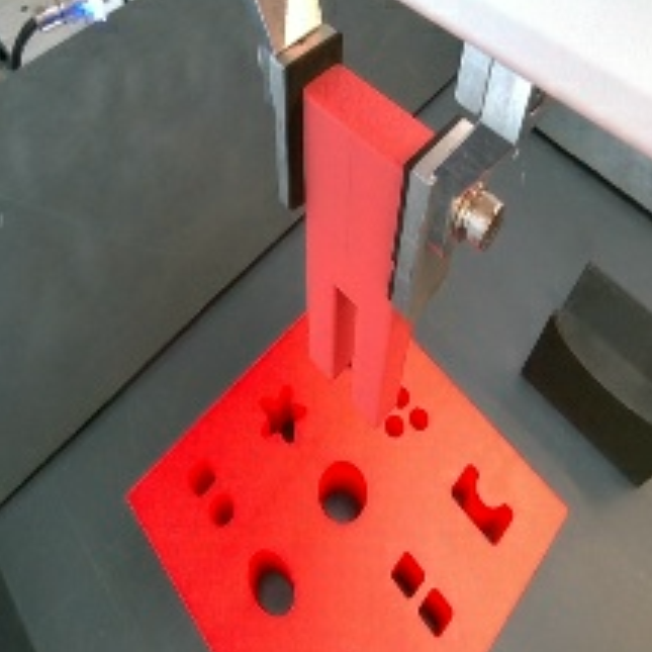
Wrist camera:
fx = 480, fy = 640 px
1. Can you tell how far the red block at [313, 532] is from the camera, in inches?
13.1 inches.
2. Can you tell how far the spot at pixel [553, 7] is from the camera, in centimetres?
6.9 centimetres.
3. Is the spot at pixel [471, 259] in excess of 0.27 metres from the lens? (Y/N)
Y.
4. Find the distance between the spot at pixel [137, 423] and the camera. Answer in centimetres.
41.9 centimetres.
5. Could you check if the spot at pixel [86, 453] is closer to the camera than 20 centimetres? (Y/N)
N.
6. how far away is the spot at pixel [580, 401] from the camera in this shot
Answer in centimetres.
40.2 centimetres.
